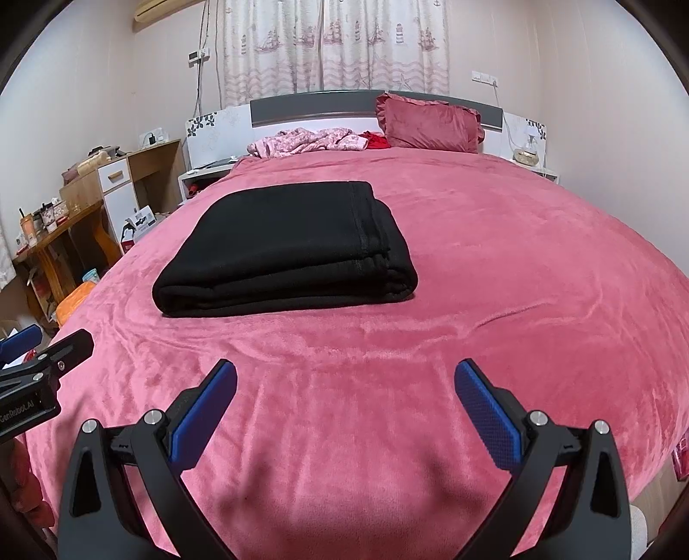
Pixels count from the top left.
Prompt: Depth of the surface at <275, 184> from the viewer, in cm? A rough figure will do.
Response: ~70 cm.

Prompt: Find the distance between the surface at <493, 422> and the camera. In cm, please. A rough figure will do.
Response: ~7 cm.

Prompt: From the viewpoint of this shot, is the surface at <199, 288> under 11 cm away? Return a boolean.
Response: False

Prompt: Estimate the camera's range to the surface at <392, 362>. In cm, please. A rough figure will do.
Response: ~21 cm.

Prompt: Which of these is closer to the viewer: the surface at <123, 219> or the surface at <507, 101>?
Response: The surface at <123, 219>.

